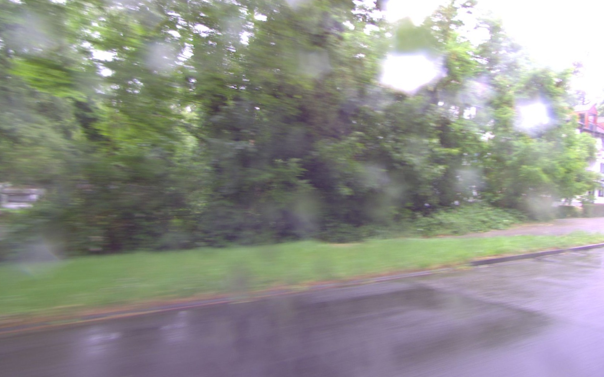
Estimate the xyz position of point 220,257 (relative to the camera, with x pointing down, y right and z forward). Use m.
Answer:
(1.22, -1.51, 6.93)

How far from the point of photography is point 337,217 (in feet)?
50.6

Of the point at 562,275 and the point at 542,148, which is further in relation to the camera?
the point at 542,148

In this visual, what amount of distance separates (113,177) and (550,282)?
12.6 metres

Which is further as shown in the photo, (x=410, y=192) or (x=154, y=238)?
(x=410, y=192)

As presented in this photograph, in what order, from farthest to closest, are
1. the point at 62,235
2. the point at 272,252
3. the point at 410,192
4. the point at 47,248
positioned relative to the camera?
the point at 410,192 > the point at 62,235 > the point at 47,248 > the point at 272,252

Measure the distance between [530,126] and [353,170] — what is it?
34.8ft

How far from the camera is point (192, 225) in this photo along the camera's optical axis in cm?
1562

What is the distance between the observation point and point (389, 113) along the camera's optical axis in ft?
50.8

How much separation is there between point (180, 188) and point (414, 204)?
44.8 feet

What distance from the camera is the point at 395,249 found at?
8.05m

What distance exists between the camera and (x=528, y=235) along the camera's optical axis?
35.3 ft

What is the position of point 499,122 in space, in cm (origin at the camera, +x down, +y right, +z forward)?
(-324, 1014, 1952)

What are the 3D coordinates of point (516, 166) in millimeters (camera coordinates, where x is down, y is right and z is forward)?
(-1067, 10699, 18929)

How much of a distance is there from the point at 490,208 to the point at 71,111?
120ft

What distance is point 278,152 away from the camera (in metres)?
15.4

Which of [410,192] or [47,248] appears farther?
[410,192]

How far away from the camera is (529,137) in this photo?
17405 mm

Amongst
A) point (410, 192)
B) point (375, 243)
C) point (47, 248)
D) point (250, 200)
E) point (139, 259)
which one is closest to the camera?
point (139, 259)

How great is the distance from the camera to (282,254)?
692cm

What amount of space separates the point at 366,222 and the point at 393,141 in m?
3.35

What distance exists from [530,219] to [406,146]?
848cm

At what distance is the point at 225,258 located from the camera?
6.91m
